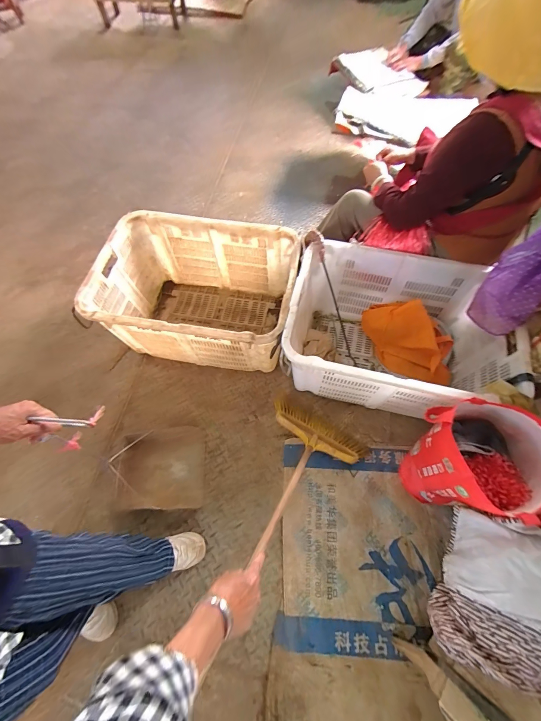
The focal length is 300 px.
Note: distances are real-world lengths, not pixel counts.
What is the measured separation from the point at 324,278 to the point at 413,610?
1064mm

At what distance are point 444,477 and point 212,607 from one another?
2.030 feet

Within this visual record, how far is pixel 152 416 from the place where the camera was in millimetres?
1115

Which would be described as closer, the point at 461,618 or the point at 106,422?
the point at 461,618

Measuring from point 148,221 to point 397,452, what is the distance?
3.940 feet

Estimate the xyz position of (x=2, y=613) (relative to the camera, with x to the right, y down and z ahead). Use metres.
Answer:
(-0.371, 0.350, 0.432)

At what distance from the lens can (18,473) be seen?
102.1cm

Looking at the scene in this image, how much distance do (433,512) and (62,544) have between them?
0.970 m

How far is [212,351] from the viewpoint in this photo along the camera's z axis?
1025mm

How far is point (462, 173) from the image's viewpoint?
72.8cm

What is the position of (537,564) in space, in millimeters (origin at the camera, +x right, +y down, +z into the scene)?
(547, 415, 587)

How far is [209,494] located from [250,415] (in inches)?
11.57

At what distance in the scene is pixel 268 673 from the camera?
2.602 feet

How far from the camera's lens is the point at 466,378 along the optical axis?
983 millimetres

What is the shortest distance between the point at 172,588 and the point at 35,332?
1140 mm

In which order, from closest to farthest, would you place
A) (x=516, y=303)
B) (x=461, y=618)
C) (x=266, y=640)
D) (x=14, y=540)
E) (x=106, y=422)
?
(x=14, y=540) < (x=461, y=618) < (x=516, y=303) < (x=266, y=640) < (x=106, y=422)

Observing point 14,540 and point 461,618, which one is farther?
point 461,618

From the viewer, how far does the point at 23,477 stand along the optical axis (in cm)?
102.0

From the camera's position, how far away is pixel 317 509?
960 mm

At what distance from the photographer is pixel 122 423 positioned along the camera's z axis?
1.112 metres

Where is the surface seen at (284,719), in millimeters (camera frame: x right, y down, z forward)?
(36, 907, 755)

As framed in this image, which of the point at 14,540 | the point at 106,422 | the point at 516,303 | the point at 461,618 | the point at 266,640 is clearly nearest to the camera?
the point at 14,540
